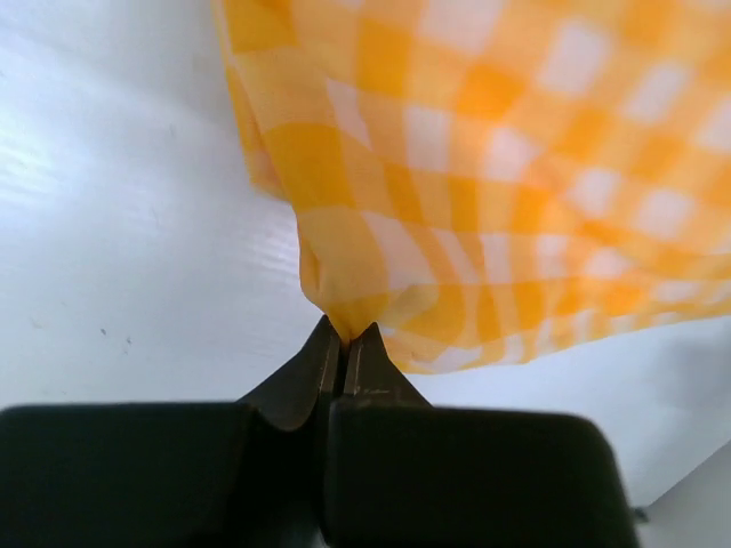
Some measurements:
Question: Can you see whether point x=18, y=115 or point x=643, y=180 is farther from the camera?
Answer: point x=643, y=180

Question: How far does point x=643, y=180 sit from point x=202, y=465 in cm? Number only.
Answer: 28.1

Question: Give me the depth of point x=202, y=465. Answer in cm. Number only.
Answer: 3.3

